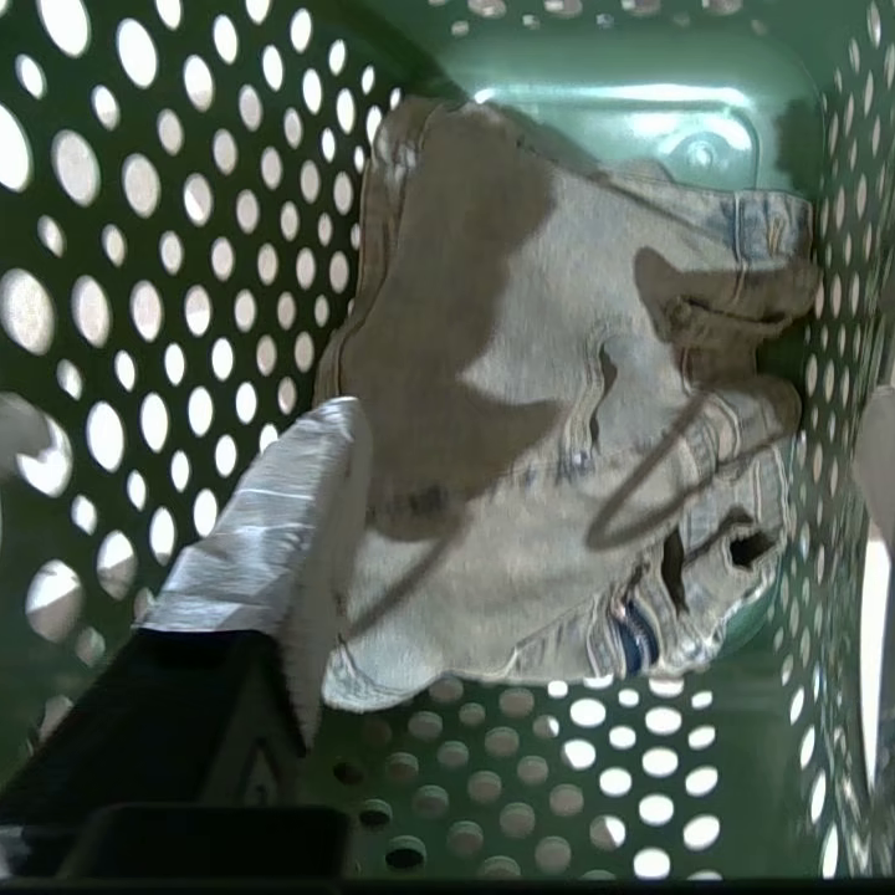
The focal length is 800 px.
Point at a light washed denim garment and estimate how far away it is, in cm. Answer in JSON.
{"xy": [574, 296], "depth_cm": 37.1}
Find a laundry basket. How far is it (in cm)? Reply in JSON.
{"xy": [127, 138], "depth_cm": 20.0}
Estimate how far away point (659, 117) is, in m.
0.385
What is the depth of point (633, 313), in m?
0.373
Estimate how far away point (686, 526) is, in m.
0.374
